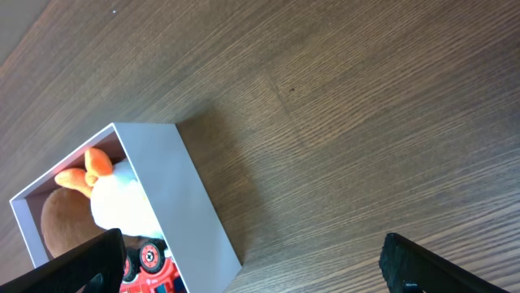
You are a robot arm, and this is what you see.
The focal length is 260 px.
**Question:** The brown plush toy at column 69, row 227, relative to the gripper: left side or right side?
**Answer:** left

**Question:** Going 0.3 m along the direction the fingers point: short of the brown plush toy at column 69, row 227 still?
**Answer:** nope

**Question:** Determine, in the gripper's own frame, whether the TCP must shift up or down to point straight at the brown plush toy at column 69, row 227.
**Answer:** down

